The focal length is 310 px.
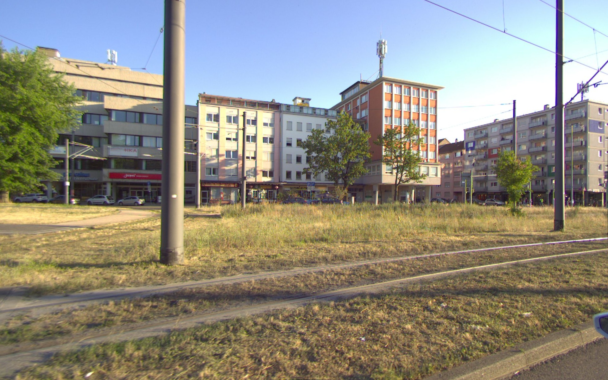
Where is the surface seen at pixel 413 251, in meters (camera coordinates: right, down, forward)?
(2.77, 1.47, 8.09)

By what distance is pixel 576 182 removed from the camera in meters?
63.9

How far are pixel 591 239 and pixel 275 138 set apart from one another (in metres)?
50.1

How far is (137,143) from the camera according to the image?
5438 centimetres

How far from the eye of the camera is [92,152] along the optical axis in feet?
182

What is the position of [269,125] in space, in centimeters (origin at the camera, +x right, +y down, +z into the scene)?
(-663, -1161, 5668)

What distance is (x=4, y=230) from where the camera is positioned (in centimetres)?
1090

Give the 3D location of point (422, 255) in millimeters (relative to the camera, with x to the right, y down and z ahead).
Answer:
(2804, 1455, 7527)

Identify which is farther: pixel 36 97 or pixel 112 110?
pixel 112 110

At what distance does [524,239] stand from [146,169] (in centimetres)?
5660

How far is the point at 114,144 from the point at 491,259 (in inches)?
2300

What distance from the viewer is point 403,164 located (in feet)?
162

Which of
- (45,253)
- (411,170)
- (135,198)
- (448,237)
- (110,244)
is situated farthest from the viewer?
(411,170)

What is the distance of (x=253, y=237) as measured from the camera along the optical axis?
964 centimetres

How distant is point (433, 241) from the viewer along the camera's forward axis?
31.3ft

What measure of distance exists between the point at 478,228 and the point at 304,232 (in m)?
7.68

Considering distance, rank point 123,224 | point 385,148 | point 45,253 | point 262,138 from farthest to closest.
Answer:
point 262,138
point 385,148
point 123,224
point 45,253

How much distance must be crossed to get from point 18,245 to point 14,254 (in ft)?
6.15

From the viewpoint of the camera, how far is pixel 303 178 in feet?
193

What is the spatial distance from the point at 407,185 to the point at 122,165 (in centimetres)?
5614

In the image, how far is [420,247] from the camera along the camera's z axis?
8598 millimetres

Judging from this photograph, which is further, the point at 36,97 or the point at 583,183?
the point at 583,183

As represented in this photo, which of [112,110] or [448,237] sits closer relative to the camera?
[448,237]
